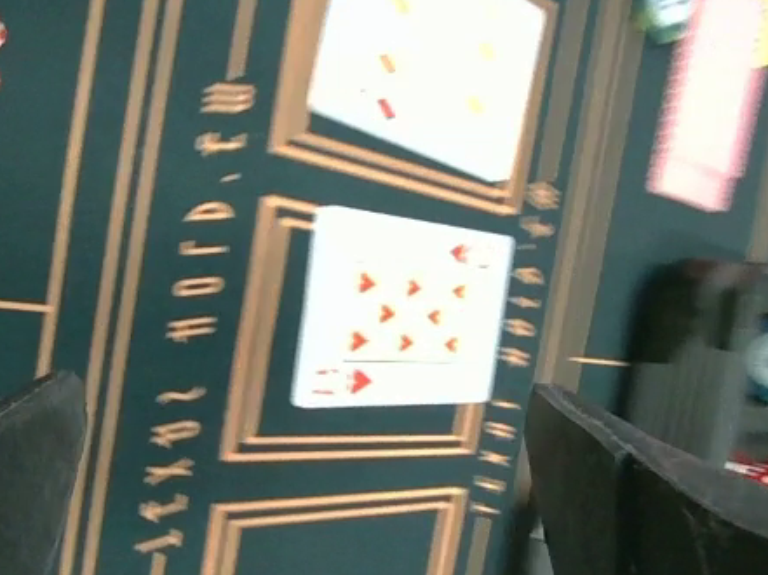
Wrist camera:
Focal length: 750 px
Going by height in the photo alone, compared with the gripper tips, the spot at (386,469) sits lower.
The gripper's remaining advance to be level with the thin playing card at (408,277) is 9 centimeters.
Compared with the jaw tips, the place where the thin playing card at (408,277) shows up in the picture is higher.
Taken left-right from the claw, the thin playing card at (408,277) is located 3 centimeters to the right.
